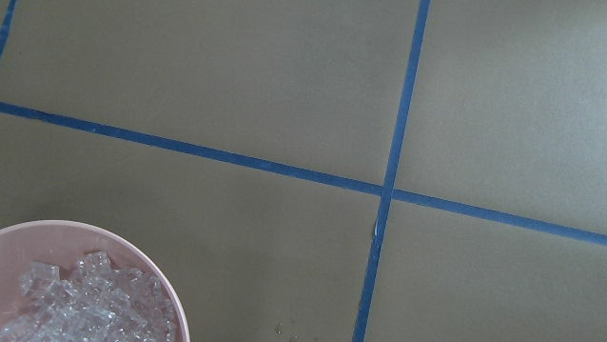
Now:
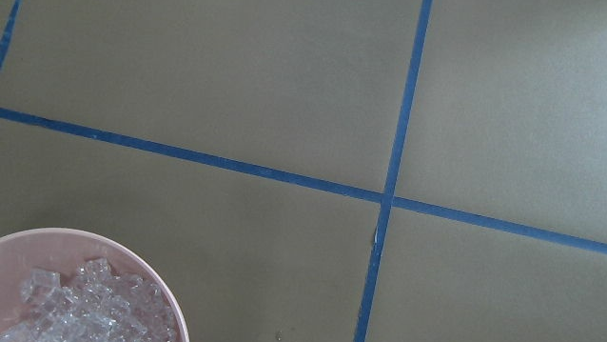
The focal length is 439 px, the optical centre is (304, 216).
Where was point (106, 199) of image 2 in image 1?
[105, 193]
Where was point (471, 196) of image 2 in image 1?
[471, 188]
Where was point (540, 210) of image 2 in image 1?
[541, 202]
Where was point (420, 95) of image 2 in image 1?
[419, 87]
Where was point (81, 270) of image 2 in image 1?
[80, 263]
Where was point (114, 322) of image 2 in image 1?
[114, 315]
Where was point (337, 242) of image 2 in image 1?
[337, 235]
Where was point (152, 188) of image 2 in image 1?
[151, 181]
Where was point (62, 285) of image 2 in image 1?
[61, 278]
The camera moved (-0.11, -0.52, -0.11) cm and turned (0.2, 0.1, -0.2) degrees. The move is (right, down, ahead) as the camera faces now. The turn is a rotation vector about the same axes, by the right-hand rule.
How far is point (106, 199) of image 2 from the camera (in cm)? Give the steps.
Match in image 1: (105, 193)
Lens distortion: small
With the camera's turn undone = (105, 193) rotated by (-0.2, -0.1, 0.2) degrees = (104, 194)
Shift in y = 194 - 199 = -5 px, too small to triangulate
Depth by eye ~ 41.8 cm
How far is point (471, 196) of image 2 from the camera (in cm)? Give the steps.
Match in image 1: (471, 188)
Lens distortion: small
With the camera's turn undone = (471, 188) rotated by (-0.2, -0.1, 0.2) degrees = (470, 190)
Shift in y = 190 - 196 = -6 px, too small to triangulate
Depth by eye ~ 43.8 cm
